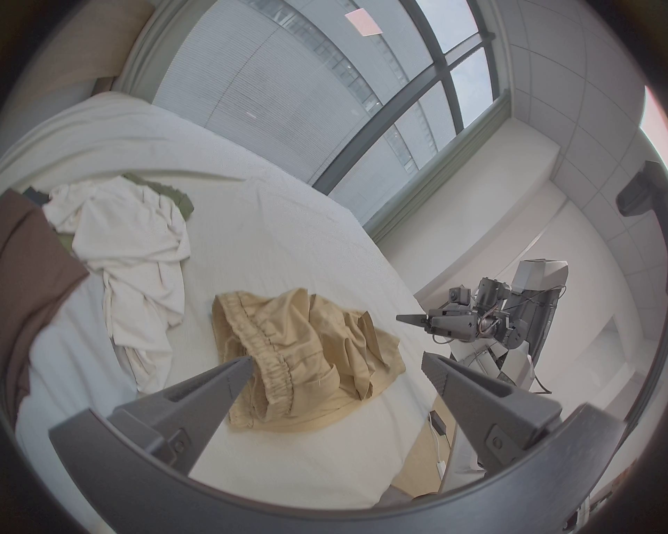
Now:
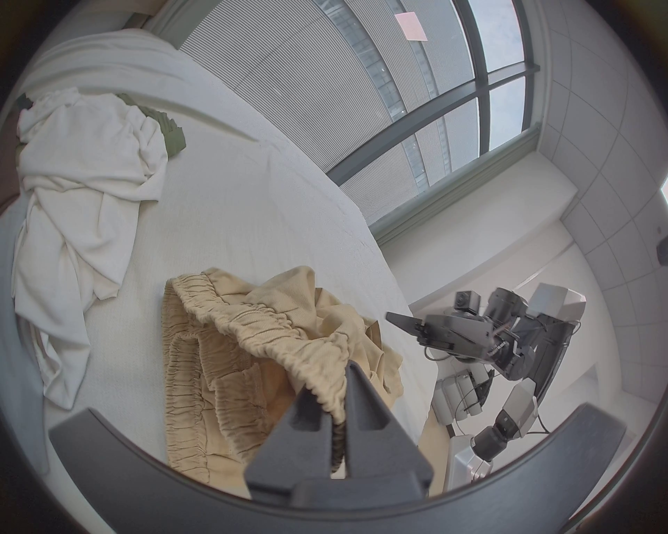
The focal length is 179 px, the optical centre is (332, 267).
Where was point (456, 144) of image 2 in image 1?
[435, 126]
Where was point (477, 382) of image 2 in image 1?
[497, 356]
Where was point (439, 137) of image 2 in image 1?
[418, 121]
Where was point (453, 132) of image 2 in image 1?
[430, 114]
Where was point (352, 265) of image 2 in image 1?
[347, 266]
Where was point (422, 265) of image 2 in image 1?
[424, 249]
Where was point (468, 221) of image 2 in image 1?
[461, 198]
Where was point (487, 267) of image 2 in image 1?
[489, 240]
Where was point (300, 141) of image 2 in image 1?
[285, 157]
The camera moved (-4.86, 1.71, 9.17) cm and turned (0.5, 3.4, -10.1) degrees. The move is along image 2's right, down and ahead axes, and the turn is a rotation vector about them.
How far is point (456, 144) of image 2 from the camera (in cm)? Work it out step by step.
In image 1: (435, 126)
Lens distortion: too large to triangulate
Estimated depth ≈ 130.3 cm
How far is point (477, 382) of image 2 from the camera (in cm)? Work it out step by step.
In image 1: (497, 356)
Lens distortion: too large to triangulate
Estimated depth ≈ 149.9 cm
